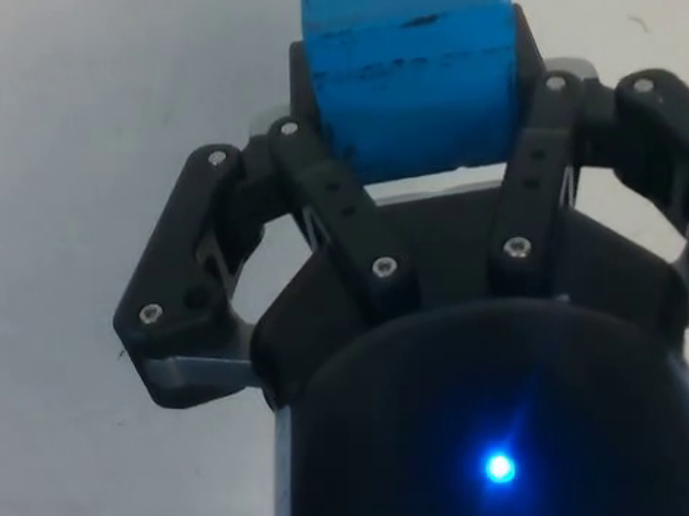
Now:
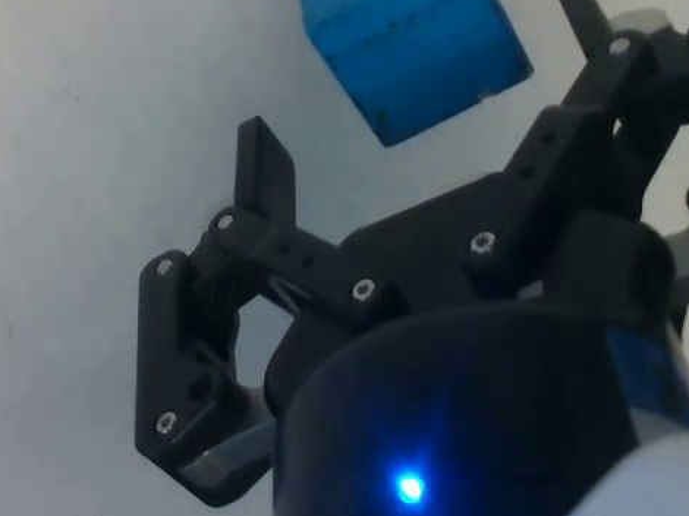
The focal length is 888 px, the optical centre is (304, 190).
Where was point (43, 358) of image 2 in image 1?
[182, 152]
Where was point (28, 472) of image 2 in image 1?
[98, 272]
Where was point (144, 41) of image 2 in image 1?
out of view
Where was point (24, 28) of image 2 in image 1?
out of view
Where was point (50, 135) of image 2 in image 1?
out of view
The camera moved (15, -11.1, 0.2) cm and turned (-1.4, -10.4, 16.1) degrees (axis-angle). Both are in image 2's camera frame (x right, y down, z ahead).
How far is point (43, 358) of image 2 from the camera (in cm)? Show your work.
In image 1: (182, 152)
Lens distortion: small
Corrected for the turn = (182, 152) rotated by (1.4, 10.4, -16.1) degrees = (333, 144)
Shift in x = 333 − 43 = 290 px
Pixels from centre = 333 − 304 = 29 px
Depth = (focal length × move right − pixels from centre × move ahead) / shift = (888 × 15 − 29 × 0.2) / 290 = (13320 − 5.8) / 290 = 13314.2 / 290 = 45.9 cm
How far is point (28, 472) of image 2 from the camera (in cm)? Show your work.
In image 1: (98, 272)
Lens distortion: small
Corrected for the turn = (98, 272) rotated by (1.4, 10.4, -16.1) degrees = (288, 279)
Shift in x = 288 − 28 = 260 px
Pixels from centre = 288 − 304 = -16 px
Depth = (focal length × move right − pixels from centre × move ahead) / shift = (888 × 15 − (-16) × 0.2) / 260 = (13320 − (-3.2)) / 260 = 13323.2 / 260 = 51.2 cm
